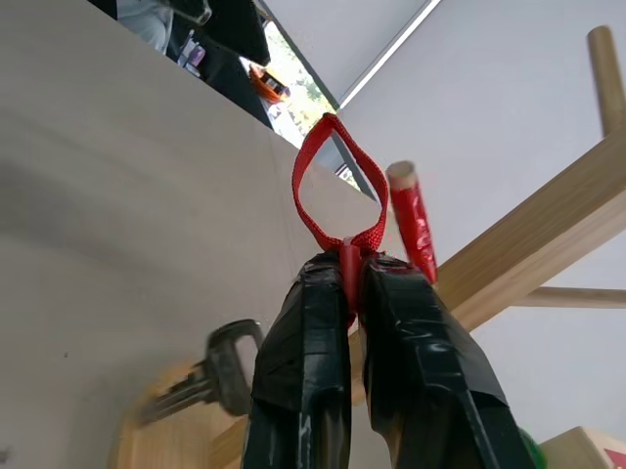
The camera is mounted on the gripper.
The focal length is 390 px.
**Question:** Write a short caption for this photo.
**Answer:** Robot gripper near a wooden peg rack

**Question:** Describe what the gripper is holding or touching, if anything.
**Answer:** The gripper is holding a red fabric loop between its black fingers.

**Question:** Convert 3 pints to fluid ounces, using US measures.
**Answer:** 48 US fluid ounces

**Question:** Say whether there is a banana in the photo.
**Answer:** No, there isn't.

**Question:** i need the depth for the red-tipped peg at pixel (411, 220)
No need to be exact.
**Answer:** ~4 inches

